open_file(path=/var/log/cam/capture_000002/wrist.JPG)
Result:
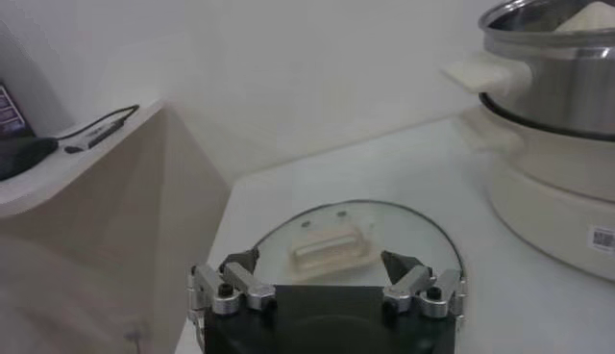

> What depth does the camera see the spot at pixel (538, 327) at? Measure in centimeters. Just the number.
27.5
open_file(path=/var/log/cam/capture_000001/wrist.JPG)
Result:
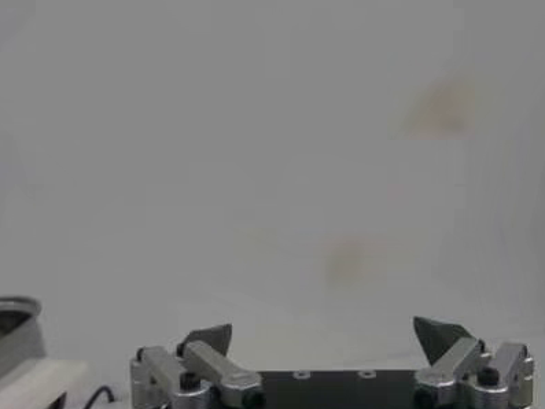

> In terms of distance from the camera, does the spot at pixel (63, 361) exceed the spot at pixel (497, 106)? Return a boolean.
False
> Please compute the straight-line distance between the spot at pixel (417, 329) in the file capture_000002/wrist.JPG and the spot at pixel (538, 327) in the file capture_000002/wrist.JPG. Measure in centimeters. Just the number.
22.2
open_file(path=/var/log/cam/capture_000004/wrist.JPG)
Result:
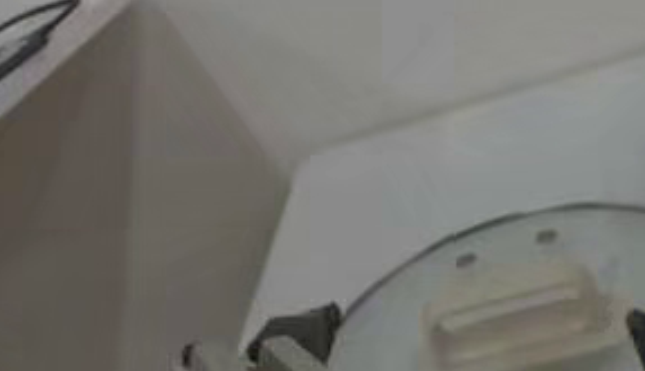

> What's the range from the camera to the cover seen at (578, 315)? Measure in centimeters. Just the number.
35.8
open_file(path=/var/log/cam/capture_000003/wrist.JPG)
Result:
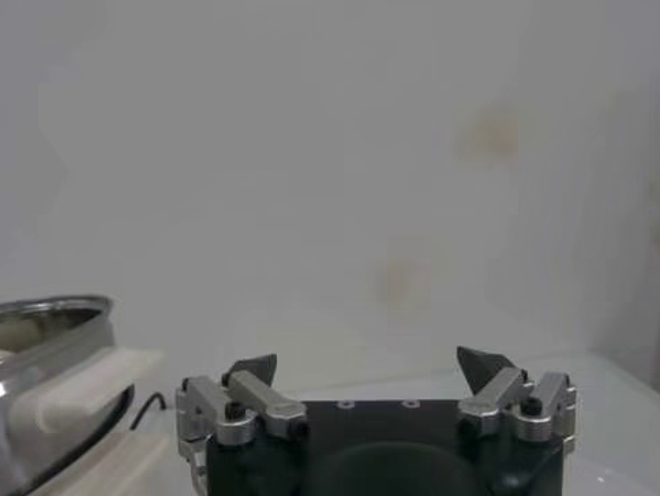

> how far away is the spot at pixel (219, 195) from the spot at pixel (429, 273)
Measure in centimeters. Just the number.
30.4
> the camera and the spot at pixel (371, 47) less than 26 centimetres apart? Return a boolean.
False
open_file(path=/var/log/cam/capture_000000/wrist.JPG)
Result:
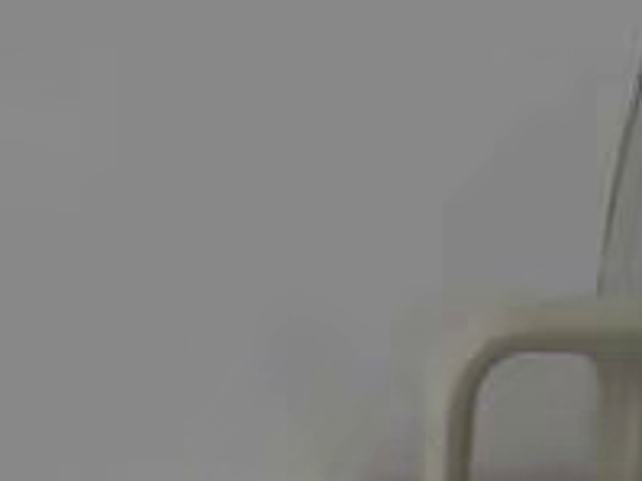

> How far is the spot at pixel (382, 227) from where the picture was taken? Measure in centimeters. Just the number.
56.1
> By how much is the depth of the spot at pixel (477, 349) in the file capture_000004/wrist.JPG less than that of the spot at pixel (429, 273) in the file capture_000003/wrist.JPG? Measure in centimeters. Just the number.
24.0
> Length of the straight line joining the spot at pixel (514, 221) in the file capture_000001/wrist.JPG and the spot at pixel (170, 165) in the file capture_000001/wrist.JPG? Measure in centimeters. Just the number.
45.5
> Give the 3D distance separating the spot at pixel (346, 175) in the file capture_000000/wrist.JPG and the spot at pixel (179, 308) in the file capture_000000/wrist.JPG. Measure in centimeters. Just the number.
11.2
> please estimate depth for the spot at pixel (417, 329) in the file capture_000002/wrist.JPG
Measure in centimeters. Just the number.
13.2
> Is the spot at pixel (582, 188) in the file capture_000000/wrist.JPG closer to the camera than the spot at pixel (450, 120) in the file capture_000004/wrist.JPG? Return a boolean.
True
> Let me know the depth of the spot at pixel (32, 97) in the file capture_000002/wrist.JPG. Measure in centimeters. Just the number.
62.6
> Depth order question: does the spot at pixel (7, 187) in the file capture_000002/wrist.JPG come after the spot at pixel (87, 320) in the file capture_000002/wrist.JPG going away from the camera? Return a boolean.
False
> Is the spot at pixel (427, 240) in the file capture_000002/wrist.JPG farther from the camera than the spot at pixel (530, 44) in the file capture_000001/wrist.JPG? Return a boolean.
False
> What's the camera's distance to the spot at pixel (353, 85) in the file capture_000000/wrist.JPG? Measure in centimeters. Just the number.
54.9
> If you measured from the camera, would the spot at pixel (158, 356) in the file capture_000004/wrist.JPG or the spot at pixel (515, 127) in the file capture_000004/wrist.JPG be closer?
spot at pixel (515, 127) in the file capture_000004/wrist.JPG
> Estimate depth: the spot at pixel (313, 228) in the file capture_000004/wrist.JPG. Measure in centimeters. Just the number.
61.2
